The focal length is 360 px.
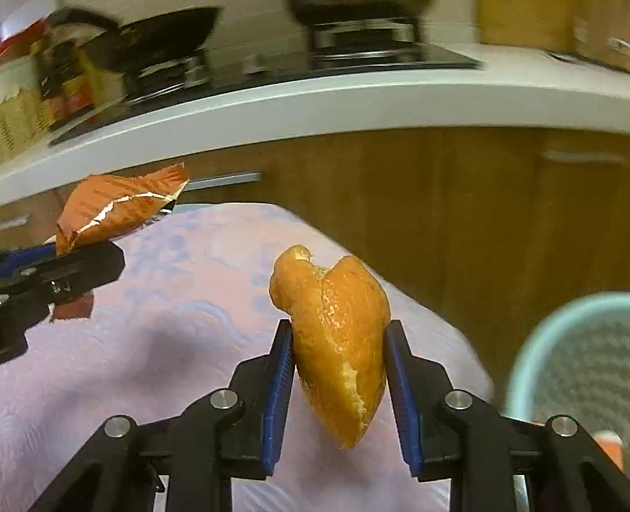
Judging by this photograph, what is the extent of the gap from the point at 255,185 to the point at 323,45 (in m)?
0.35

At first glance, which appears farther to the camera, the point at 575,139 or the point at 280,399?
the point at 575,139

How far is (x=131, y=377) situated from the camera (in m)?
0.23

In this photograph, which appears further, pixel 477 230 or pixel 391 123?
pixel 477 230

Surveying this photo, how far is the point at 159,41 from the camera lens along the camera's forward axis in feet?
1.67

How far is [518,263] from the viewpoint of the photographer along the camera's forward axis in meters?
0.47

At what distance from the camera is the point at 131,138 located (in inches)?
15.46

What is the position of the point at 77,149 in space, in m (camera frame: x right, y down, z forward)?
(-0.338, -0.146, 0.404)

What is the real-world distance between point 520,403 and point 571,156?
0.33m

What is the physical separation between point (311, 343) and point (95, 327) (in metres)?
0.26

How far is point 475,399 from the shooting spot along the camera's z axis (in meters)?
0.08

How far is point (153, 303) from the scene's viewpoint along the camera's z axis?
282mm

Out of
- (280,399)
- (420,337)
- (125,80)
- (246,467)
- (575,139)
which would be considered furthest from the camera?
(125,80)

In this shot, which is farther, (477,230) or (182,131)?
(477,230)

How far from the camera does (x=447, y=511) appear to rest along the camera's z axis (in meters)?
0.13

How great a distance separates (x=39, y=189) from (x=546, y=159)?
75.2 centimetres

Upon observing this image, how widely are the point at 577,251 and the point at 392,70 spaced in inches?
15.36

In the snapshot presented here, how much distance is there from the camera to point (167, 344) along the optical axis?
0.805ft

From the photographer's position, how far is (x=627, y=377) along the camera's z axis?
27.3 centimetres

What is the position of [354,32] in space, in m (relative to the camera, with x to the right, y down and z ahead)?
(0.065, -0.409, 0.558)

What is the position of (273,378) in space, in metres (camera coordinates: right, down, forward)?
(-0.011, 0.032, 0.089)

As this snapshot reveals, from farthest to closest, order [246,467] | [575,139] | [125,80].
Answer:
1. [125,80]
2. [575,139]
3. [246,467]

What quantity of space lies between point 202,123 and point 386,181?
0.754ft
